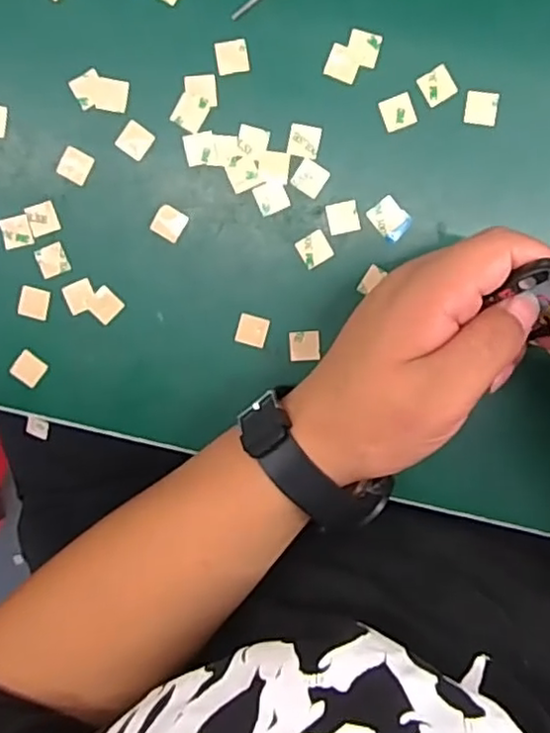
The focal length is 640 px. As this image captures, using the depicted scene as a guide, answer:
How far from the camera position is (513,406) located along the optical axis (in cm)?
34.3

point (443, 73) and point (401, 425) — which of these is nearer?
point (401, 425)

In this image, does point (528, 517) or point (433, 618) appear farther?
point (528, 517)

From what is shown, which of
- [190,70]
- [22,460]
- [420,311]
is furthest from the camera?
[22,460]

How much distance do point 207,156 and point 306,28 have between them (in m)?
0.080

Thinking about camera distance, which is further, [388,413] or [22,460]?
[22,460]

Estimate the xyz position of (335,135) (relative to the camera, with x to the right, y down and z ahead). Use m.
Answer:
(0.031, -0.117, 0.320)

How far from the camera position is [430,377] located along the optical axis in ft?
0.820

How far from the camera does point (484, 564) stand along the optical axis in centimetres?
32.7

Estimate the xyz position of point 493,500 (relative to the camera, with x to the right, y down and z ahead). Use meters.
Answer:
(0.118, 0.072, 0.344)

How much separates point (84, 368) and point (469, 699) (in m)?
0.240

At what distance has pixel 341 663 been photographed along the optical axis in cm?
24.8

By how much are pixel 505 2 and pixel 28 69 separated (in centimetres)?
23.9

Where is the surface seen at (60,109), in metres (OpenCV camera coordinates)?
(-0.109, -0.131, 0.329)

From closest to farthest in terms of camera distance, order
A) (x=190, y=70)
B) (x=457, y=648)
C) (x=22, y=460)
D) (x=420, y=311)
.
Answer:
(x=420, y=311)
(x=457, y=648)
(x=190, y=70)
(x=22, y=460)

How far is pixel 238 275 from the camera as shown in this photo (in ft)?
1.103

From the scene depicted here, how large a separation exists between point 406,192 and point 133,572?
231mm

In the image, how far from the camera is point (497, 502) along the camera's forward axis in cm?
34.4

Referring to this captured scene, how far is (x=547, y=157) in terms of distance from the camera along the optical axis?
0.312 metres

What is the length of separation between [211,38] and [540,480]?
0.935 ft

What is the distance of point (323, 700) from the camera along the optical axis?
23.4 centimetres

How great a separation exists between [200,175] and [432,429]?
0.573 ft

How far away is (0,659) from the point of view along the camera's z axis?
31.8cm
